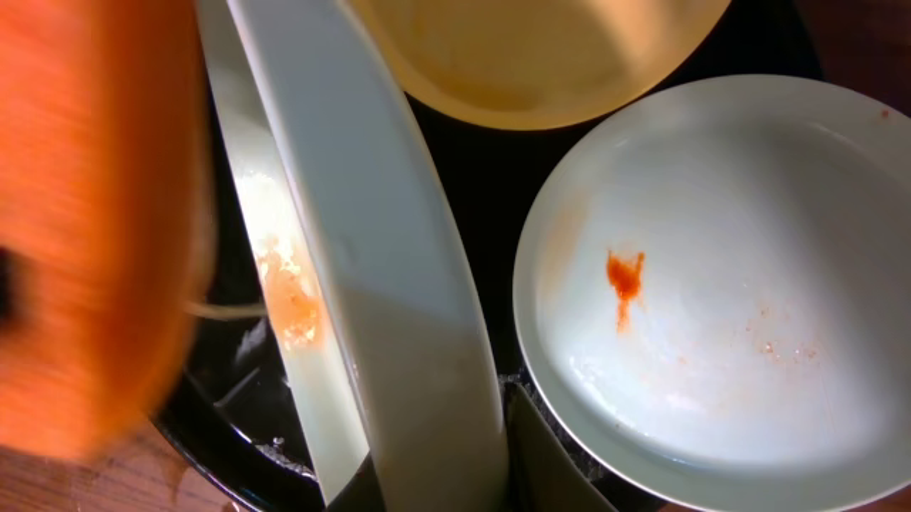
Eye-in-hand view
TCP to the pale yellow plate at (527, 57), side/vertical/depth components? Use centimetres. Reply in plain English.
Answer: 3.5 centimetres right, 6.5 centimetres up and 16.7 centimetres forward to reach the pale yellow plate at (527, 57).
